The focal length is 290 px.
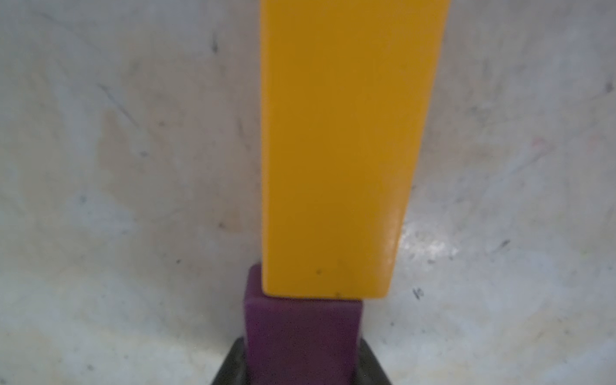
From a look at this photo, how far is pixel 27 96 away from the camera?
57 mm

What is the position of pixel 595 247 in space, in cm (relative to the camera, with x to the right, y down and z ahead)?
(7.2, 1.3, 7.9)

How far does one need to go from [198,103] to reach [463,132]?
0.187 ft

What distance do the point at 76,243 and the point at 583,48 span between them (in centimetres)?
12.1

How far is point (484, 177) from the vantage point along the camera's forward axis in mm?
69

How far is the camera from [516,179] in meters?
0.07

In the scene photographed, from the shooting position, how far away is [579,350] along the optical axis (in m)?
0.10

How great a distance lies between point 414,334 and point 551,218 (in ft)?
0.15

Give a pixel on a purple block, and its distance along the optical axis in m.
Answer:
(302, 357), 0.075 m

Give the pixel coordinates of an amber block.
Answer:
(342, 121)

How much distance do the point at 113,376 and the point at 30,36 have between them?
0.10 m

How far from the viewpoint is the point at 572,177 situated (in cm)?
7.0

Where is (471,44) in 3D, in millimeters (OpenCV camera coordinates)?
(32, -27, 57)

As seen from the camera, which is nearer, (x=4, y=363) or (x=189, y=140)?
(x=189, y=140)

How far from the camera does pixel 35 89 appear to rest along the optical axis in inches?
2.23

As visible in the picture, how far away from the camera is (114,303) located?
8.3cm

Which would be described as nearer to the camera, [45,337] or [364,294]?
[364,294]

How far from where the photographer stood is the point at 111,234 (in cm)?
7.2
